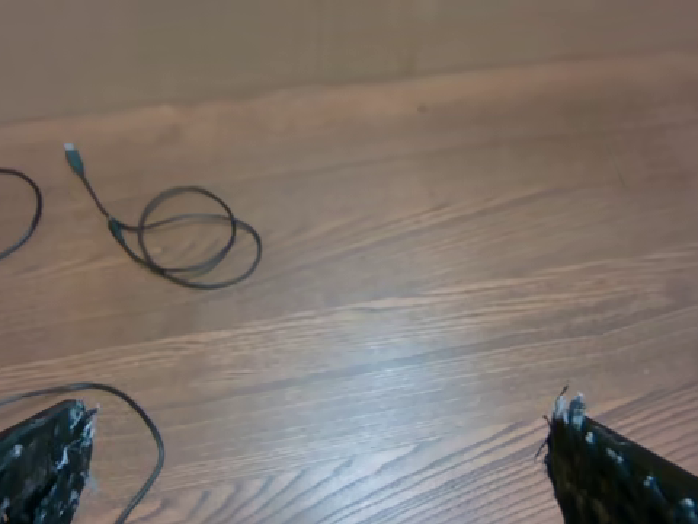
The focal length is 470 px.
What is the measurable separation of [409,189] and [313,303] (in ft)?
0.699

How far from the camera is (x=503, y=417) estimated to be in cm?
50.2

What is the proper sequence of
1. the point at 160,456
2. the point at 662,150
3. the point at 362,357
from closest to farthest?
the point at 160,456 → the point at 362,357 → the point at 662,150

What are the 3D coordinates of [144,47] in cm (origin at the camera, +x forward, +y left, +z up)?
(61.7, 27.4, 28.7)

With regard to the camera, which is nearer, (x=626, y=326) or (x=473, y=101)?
(x=626, y=326)

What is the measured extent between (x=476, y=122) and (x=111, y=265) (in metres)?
0.548

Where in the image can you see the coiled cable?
(194, 239)

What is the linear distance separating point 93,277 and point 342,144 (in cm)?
37.1

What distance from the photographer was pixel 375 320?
544 millimetres

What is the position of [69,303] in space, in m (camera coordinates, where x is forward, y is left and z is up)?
(0.523, 0.321, -0.048)

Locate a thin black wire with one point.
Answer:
(160, 443)

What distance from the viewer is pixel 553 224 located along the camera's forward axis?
63.3 cm

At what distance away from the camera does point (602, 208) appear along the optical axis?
2.146 feet

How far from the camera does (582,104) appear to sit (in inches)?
29.91

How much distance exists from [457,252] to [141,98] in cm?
50.2

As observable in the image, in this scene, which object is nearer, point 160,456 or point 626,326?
point 160,456

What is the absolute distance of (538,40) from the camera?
0.768 meters

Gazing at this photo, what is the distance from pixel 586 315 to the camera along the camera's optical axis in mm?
569

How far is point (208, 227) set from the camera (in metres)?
0.589
